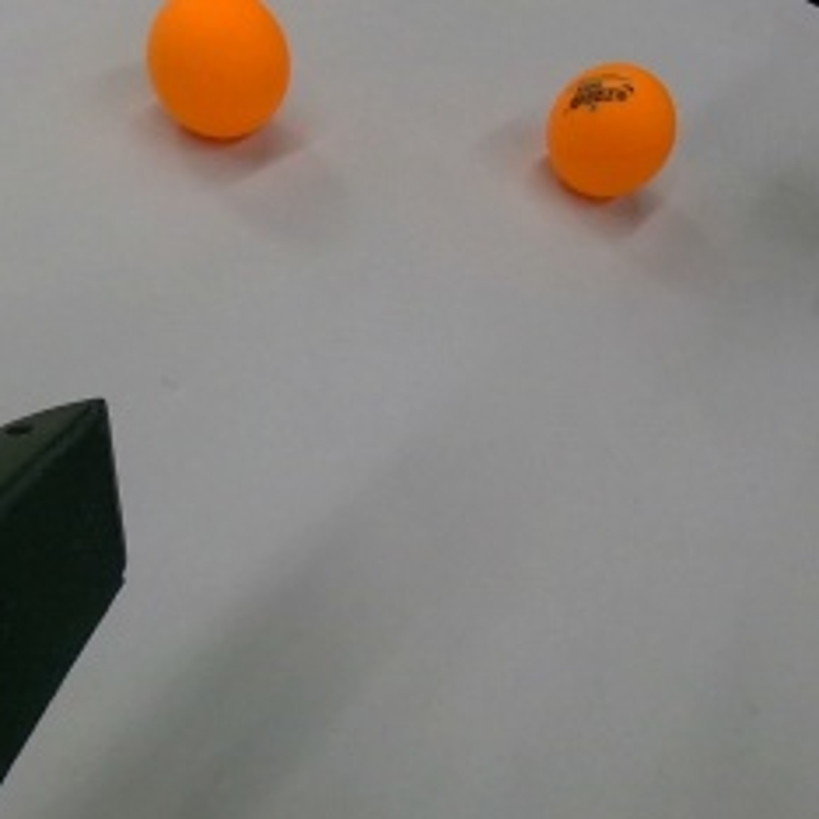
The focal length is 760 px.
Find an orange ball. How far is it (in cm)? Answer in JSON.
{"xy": [218, 43], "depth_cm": 20.2}
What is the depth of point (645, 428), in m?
0.202
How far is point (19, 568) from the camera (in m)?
0.072
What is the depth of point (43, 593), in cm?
7.6
